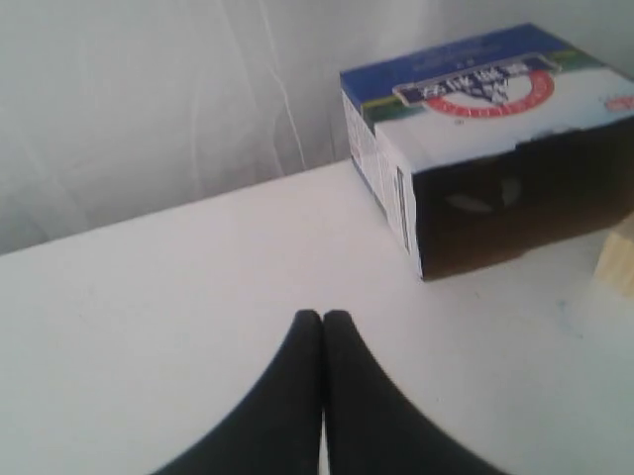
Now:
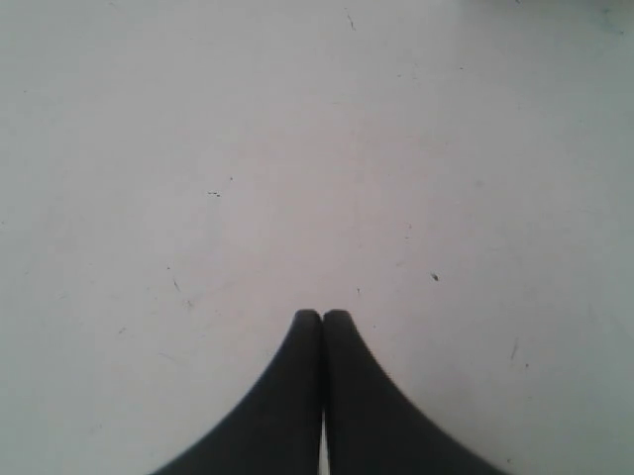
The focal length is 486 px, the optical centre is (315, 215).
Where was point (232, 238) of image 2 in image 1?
out of view
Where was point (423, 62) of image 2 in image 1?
hidden
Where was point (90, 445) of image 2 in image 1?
out of view
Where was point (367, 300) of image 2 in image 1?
out of view
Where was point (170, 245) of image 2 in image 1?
out of view
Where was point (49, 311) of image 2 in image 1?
out of view
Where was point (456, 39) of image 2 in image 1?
[429, 357]
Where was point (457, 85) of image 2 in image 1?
hidden
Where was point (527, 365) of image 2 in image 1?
out of view
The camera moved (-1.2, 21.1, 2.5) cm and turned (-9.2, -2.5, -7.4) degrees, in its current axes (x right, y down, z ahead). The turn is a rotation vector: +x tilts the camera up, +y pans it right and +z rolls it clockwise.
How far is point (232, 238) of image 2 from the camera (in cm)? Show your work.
In image 1: out of view, so can't triangulate
Depth by eye ≈ 28.4 cm
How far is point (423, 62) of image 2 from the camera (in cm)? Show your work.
In image 1: hidden, so can't triangulate
Depth by eye ≈ 38.6 cm
